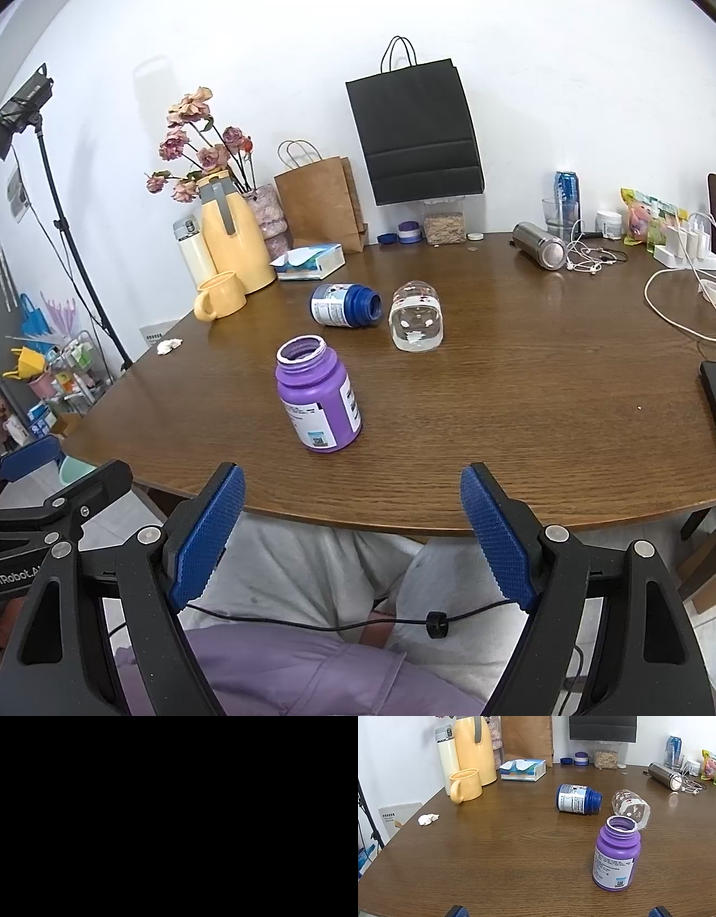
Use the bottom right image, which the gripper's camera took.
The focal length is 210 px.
Wider than 0.09 m? I mean the blue bottle at (578, 799). Yes or no? -> No.
need distance the yellow mug at (464, 786) to the blue bottle at (578, 799) -> 0.335 m.
What size is the blue bottle at (578, 799) along its longest edge? -> 0.102 m.
The brown table at (497, 861) or the tissue box at (522, 769), farther from camera? -> The tissue box.
The lid at (581, 759) and the brown table at (497, 861): distance? -> 0.640 m.
